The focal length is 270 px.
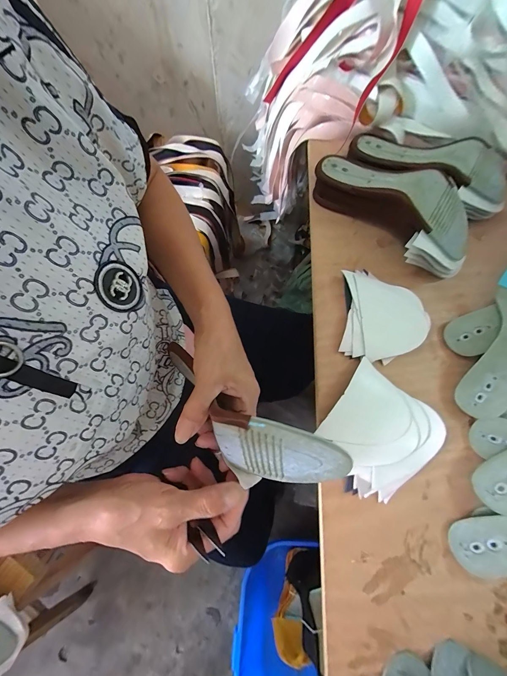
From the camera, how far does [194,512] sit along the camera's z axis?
212mm

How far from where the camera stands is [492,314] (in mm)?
350

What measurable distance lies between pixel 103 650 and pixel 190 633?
259 millimetres

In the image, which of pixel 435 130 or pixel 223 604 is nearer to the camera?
pixel 435 130

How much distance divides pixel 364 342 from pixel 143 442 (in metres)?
0.33

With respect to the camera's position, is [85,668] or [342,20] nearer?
[342,20]

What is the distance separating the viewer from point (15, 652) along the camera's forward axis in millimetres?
448

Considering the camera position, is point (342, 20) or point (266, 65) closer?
point (342, 20)

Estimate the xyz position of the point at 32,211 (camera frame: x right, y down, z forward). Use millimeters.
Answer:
(-129, -74, 155)

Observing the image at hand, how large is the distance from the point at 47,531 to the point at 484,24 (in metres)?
0.75

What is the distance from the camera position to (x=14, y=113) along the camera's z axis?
0.15 metres

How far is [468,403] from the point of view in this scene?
13.22 inches

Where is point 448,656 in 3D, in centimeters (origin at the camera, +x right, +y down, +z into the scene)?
(20.2, 33.1, 27.6)

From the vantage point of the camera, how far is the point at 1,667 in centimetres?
44.4

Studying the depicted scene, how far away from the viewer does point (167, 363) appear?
339 millimetres

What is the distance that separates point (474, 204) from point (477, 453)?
338 millimetres

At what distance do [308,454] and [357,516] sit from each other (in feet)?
0.66

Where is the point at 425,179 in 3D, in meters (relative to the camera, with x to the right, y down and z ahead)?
(0.216, -0.199, 0.333)

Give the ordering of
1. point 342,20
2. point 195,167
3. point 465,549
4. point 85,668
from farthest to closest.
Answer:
point 85,668 → point 195,167 → point 342,20 → point 465,549

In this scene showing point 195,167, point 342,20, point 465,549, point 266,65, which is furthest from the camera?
point 195,167

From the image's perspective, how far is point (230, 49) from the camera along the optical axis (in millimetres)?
632

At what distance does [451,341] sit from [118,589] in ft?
3.80

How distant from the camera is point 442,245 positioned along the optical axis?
1.117ft
